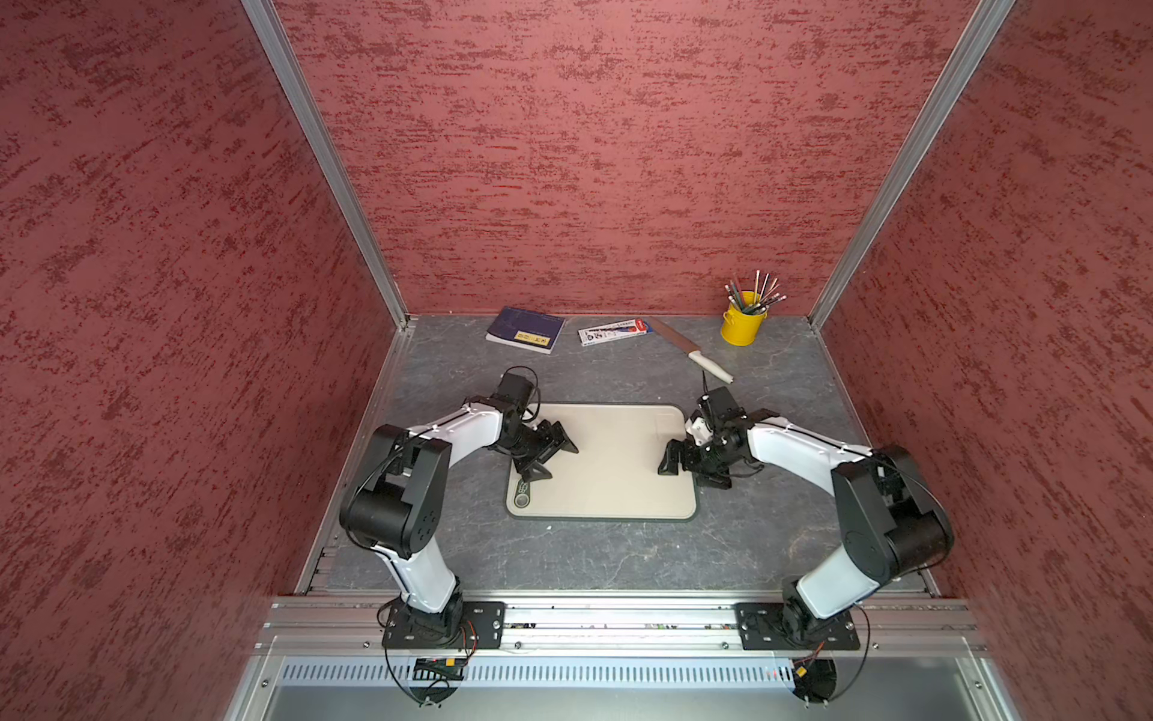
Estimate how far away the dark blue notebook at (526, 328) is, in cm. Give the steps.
Endpoints: (495, 320), (558, 337)
True span ≈ 18.7 cm
Span in pixels = √((558 − 495)² + (337 − 320)²) = 65 px
Focal length ≈ 430 px
Distance from the camera = focal length × true span / span in pixels = 430 × 18.7 / 65 = 123.7 cm
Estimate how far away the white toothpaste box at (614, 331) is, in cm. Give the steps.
Endpoints: (578, 339), (649, 323)
True span ≈ 20.5 cm
Span in pixels = √((649 − 578)² + (339 − 323)²) = 73 px
Distance from the camera = focal length × true span / span in pixels = 430 × 20.5 / 73 = 120.8 cm
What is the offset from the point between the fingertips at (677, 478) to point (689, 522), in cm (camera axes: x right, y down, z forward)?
1.5, 7.7, -4.0
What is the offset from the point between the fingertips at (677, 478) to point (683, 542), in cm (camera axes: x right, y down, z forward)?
-0.1, 10.9, -5.9
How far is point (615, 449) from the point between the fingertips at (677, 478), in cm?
14.7
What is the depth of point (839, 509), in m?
0.498
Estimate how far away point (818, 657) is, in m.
0.728
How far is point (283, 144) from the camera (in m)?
0.793
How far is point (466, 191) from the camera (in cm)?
97.4
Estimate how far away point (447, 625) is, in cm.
67.0
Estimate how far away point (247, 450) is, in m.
0.712
